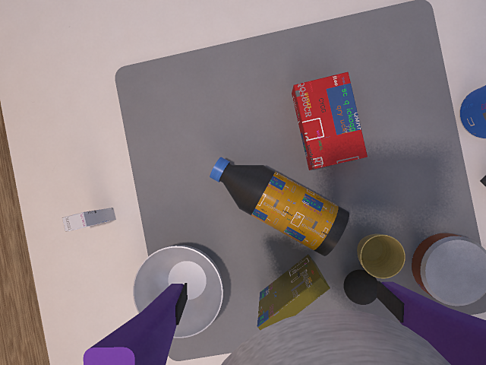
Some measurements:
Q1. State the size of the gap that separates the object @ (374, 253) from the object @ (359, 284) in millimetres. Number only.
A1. 4

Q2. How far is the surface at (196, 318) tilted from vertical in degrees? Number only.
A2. 32

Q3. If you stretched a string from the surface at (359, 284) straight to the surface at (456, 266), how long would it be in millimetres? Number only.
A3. 118

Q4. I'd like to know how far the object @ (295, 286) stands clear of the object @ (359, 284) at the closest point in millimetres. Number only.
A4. 39

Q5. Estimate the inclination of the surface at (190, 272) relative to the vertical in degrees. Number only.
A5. 90

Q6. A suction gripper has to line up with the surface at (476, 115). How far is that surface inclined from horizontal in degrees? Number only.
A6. 90

